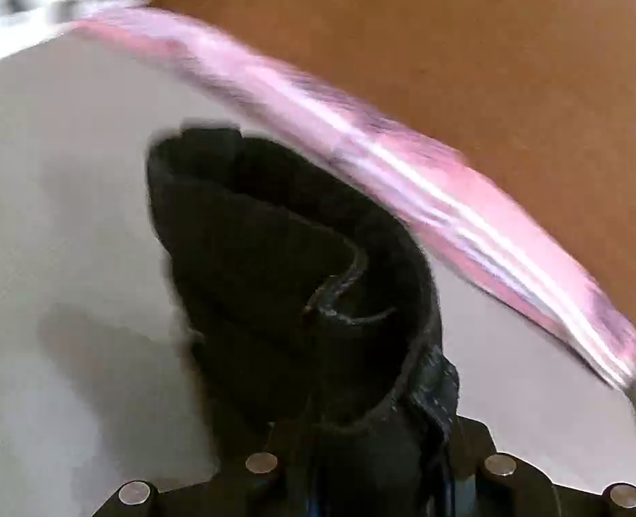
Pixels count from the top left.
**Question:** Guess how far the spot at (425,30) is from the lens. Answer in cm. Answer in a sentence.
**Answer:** In camera coordinates, the spot at (425,30) has a depth of 55.3 cm.

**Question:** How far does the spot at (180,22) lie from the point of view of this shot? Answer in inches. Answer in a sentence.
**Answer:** The range from the camera to the spot at (180,22) is 17.9 in.

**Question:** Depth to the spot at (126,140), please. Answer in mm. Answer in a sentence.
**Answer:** The depth of the spot at (126,140) is 360 mm.

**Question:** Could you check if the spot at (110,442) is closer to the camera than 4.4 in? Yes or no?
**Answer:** No.

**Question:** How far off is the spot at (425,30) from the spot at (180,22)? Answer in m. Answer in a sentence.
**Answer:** The 3D distance between the spot at (180,22) and the spot at (425,30) comes to 0.350 m.

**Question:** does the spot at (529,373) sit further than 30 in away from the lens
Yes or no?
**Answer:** No.

